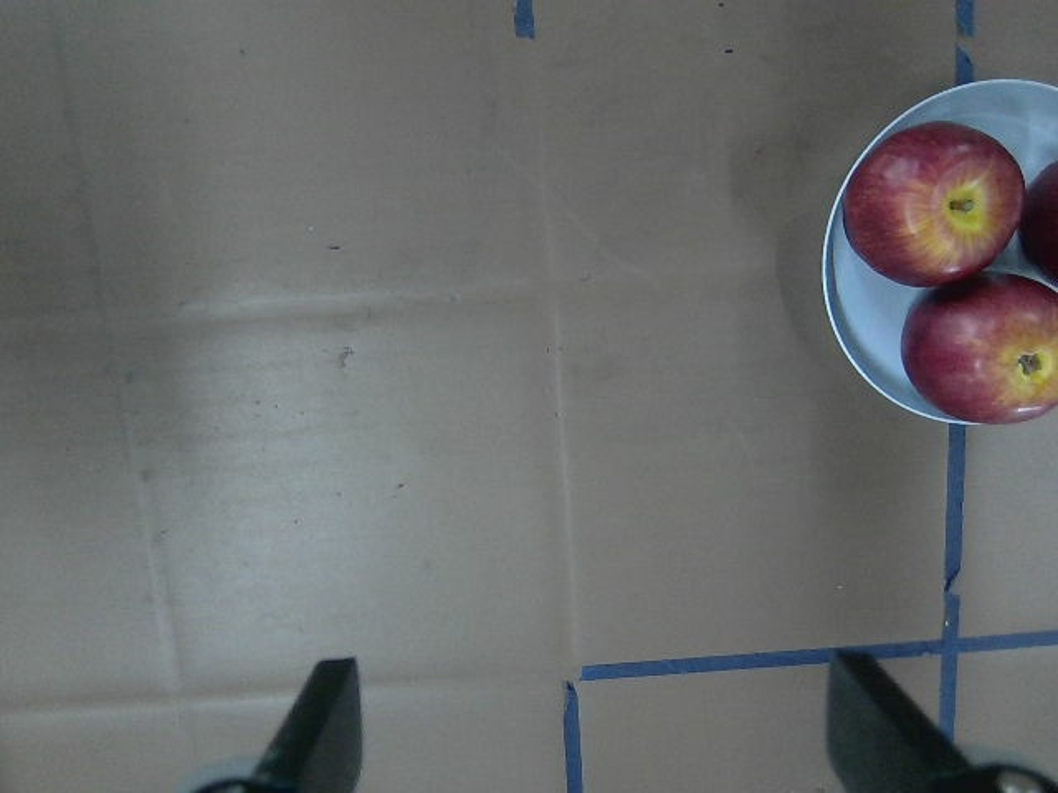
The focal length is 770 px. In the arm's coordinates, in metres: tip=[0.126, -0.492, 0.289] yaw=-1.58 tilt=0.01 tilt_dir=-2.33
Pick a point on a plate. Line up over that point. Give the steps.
Plate: pixel (1015, 111)
Where the gripper would land: (552, 441)
Gap right in the image: about 0.249 m
Gap up in the image: about 0.174 m
Image right, in the arm's axes = (cos(yaw), sin(yaw)) = (cos(-1.58), sin(-1.58)) = (-0.009, -1.000)
Image up, in the arm's axes = (-sin(yaw), cos(yaw)) = (1.000, -0.009)
Move = gap right * image right + gap up * image up = 0.249 * (-0.009, -1.000) + 0.174 * (1.000, -0.009) = (0.172, -0.251) m
Goal = tip + move = (0.126, -0.492) + (0.172, -0.251) = (0.298, -0.743) m
Length of the move = sqrt(0.172^2 + (-0.251)^2) = 0.304 m
Lined up before the move (within 0.02 m)? 0.304 >= 0.02, so no
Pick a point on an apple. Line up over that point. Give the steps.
Apple: pixel (934, 199)
Where the gripper would land: (552, 441)
Gap right in the image: about 0.178 m
Gap up in the image: about 0.123 m
Image right, in the arm's axes = (cos(yaw), sin(yaw)) = (cos(-1.58), sin(-1.58)) = (-0.009, -1.000)
Image up, in the arm's axes = (-sin(yaw), cos(yaw)) = (1.000, -0.009)
Move = gap right * image right + gap up * image up = 0.178 * (-0.009, -1.000) + 0.123 * (1.000, -0.009) = (0.121, -0.179) m
Goal = tip + move = (0.126, -0.492) + (0.121, -0.179) = (0.247, -0.671) m
Length of the move = sqrt(0.121^2 + (-0.179)^2) = 0.216 m
Lined up before the move (within 0.02 m)? 0.216 >= 0.02, so no
